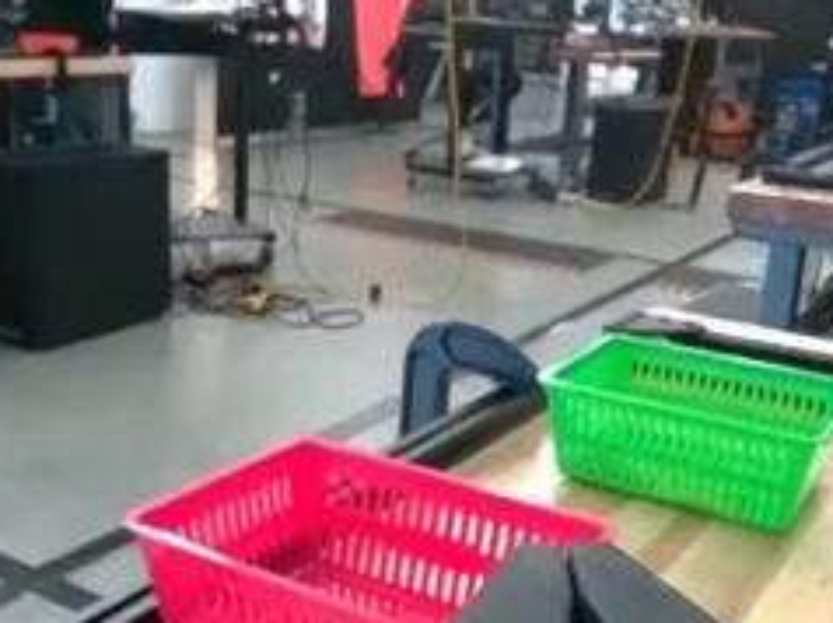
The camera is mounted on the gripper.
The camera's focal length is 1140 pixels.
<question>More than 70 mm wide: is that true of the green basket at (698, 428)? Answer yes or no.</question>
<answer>yes</answer>
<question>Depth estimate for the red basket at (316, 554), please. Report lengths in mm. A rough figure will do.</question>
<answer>488 mm</answer>
